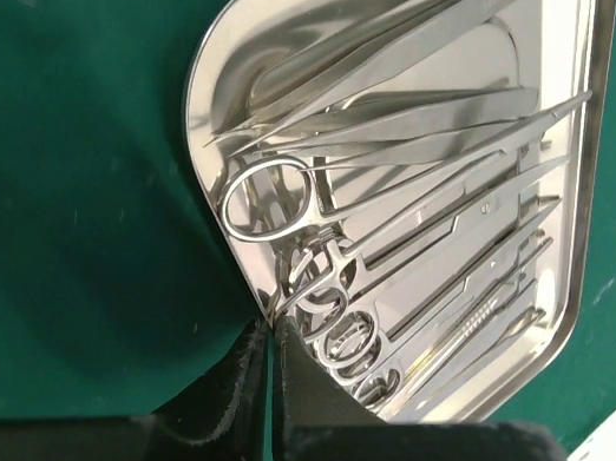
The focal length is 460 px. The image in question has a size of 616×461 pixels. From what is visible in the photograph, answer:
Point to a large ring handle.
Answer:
(266,198)

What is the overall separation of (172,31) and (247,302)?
0.08 metres

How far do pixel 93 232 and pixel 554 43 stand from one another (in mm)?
177

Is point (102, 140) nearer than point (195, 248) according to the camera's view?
Yes

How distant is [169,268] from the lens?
0.13 metres

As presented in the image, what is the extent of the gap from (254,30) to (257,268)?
0.07m

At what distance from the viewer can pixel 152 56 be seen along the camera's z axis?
0.342ft

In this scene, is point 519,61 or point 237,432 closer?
point 237,432

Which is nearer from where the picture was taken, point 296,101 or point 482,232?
point 296,101

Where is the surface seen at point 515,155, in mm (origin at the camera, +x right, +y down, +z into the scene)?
(85, -31, 190)

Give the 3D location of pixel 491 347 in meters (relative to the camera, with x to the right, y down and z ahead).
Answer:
(0.095, 0.061, 0.237)

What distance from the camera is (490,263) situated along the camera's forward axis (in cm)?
20.6

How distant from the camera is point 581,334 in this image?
0.971 feet

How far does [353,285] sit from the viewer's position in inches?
6.39

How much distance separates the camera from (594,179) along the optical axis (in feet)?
0.75

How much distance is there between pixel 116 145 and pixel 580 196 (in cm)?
21.8

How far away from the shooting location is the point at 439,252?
18.5 cm

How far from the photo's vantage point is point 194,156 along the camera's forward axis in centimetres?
11.7
